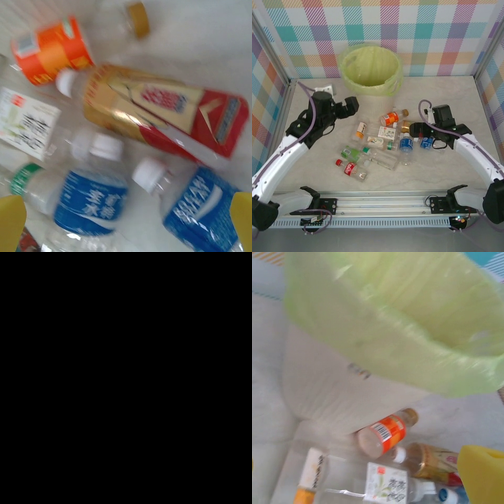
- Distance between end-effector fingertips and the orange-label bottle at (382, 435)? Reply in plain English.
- Right now, the orange-label bottle at (382, 435) is 287 millimetres from the gripper tips.
